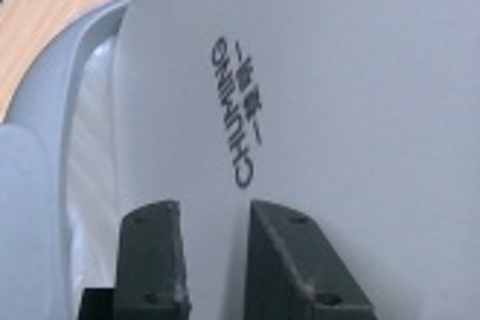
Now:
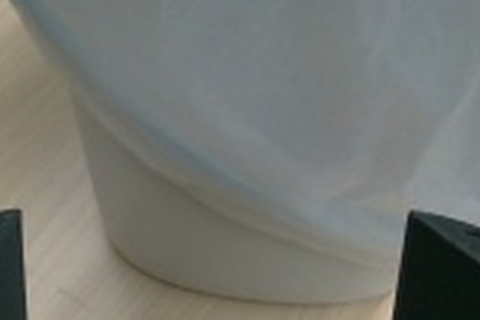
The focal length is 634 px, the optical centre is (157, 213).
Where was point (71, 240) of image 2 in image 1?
out of view
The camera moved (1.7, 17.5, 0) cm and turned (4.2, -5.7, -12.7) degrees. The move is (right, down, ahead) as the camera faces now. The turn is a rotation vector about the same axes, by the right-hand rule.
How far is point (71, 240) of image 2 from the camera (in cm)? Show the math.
In image 1: out of view, so can't triangulate
Depth by eye ≈ 35.4 cm
